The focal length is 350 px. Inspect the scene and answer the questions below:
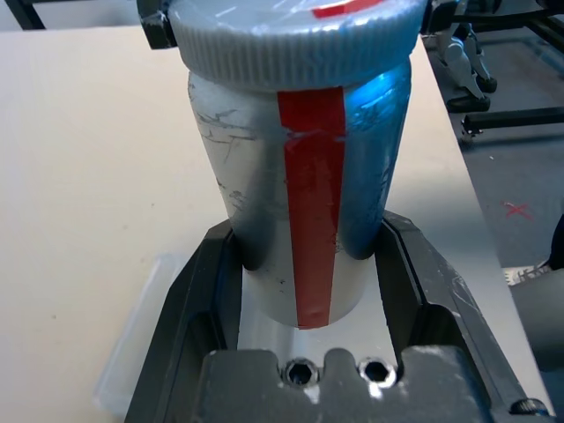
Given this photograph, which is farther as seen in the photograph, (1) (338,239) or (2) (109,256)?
(2) (109,256)

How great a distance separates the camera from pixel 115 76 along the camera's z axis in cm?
45.0

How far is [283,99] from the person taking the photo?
66 mm

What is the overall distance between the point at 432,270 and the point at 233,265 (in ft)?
0.18

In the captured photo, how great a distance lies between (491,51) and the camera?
179.6cm

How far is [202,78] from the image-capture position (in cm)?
7.1

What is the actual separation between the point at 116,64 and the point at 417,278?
51.6 centimetres

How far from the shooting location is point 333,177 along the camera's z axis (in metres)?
0.08

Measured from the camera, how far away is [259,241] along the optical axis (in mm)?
99

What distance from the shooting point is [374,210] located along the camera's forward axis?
0.10 metres

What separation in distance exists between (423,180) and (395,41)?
10.33 inches

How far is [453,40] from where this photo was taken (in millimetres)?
1322

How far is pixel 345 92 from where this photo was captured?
0.07 meters

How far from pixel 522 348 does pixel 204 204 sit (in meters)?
0.24

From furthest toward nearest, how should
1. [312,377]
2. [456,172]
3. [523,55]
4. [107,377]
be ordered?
1. [523,55]
2. [456,172]
3. [107,377]
4. [312,377]

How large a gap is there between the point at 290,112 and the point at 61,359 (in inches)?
8.85

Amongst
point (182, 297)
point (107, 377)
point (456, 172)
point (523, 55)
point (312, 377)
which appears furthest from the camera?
point (523, 55)

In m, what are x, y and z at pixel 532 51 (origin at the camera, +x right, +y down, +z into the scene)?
(1.292, -0.834, 1.784)

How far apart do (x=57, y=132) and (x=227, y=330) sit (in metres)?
0.38

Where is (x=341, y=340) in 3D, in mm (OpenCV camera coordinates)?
(37, 79, 215)

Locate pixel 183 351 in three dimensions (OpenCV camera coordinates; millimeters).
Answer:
(-21, 29, 73)

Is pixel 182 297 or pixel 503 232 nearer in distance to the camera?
pixel 182 297

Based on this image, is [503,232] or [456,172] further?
[503,232]
